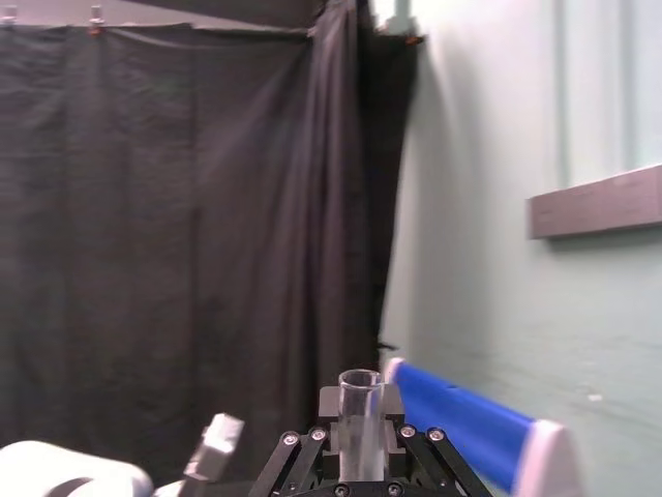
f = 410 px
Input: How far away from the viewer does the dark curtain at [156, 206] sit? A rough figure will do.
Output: 1.2 metres.
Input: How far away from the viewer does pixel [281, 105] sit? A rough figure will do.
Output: 1.3 metres.
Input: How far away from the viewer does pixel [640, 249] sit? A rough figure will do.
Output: 0.6 metres.
